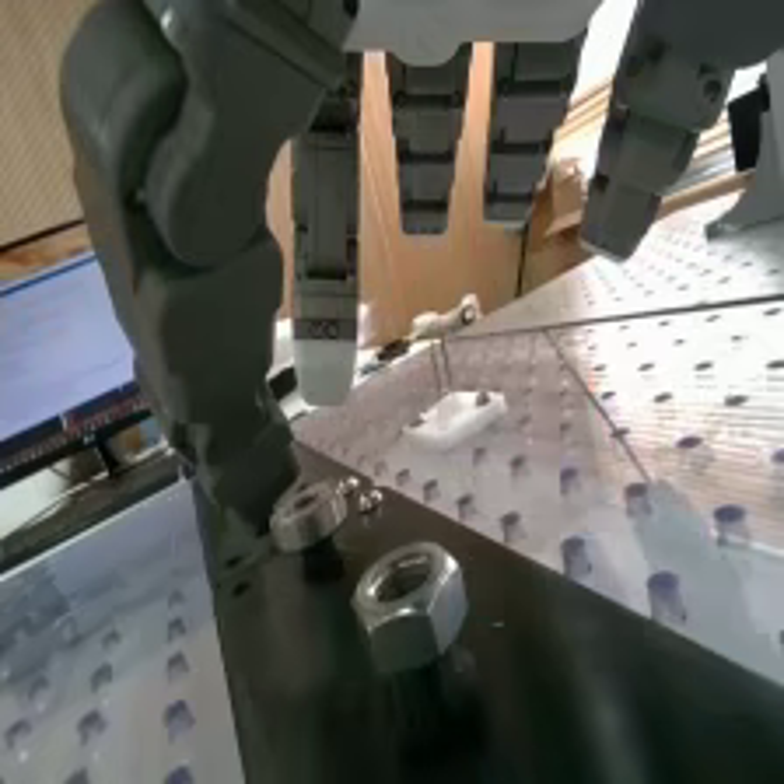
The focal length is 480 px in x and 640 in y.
In this picture, how far from the camera is the hex nut at (411, 607) in cm? I'd estimate 7.9cm.
Check whether the width of the hex nut at (411, 607) is under 3.2cm. Answer yes or no. Yes
